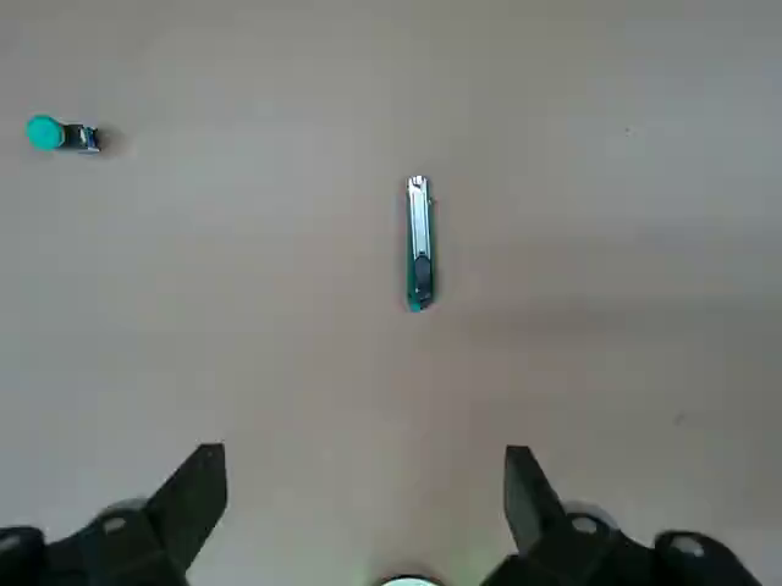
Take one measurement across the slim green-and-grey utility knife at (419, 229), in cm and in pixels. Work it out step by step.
True size ≈ 17.0 cm
Opposite edges: (418, 176), (422, 309)
Size in pixels = √((422 − 418)² + (309 − 176)²) = 133 px
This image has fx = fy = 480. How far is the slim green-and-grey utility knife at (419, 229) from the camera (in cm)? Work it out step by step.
Depth = focal length × true size / size in pixels = 480 × 17.0 / 133 = 61.4 cm
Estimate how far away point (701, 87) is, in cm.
56.4
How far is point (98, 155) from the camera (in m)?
0.612
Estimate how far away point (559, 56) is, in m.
0.564
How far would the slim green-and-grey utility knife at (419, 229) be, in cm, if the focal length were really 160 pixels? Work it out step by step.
Depth = focal length × true size / size in pixels = 160 × 17.0 / 133 = 20.5 cm
